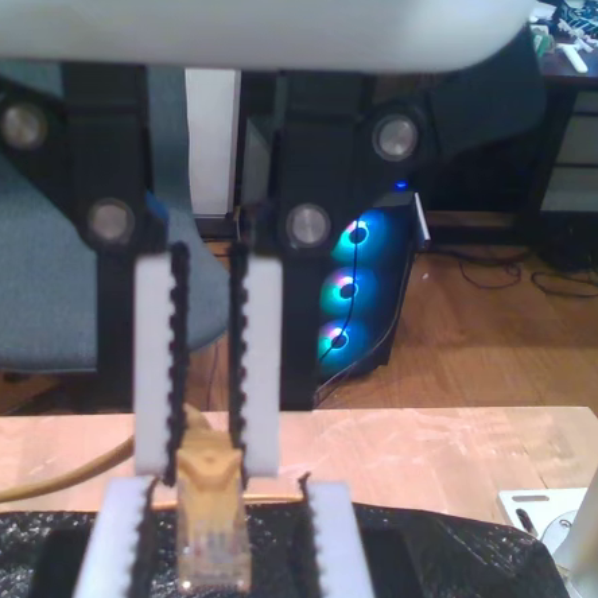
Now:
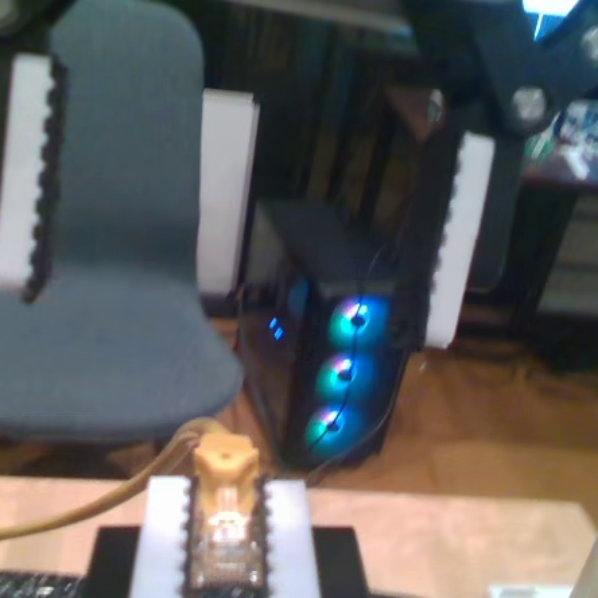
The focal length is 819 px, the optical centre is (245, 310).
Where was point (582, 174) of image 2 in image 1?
[583, 67]
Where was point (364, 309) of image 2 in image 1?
[363, 223]
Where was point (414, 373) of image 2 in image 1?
[417, 283]
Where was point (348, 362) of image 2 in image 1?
[350, 278]
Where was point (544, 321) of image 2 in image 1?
[548, 221]
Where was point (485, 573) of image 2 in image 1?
[496, 479]
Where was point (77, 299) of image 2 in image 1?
[70, 231]
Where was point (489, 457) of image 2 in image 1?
[496, 361]
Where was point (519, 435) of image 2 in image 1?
[525, 338]
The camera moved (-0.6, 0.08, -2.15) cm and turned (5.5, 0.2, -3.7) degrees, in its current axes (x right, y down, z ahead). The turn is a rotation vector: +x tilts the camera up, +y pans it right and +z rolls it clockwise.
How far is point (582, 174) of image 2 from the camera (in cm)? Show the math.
Match in image 1: (583, 67)
Lens distortion: small
With the camera's turn undone = (583, 67) rotated by (-5.5, -0.2, 3.7) degrees = (584, 172)
Parallax in x = 584 - 582 = 2 px, too small to triangulate
Depth by eye ≈ 192.3 cm
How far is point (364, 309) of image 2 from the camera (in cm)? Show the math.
Match in image 1: (363, 223)
Lens distortion: small
With the camera's turn undone = (363, 223) rotated by (-5.5, -0.2, 3.7) degrees = (362, 310)
Parallax in x = 362 - 364 = -2 px, too small to triangulate
Depth by eye ≈ 174.2 cm
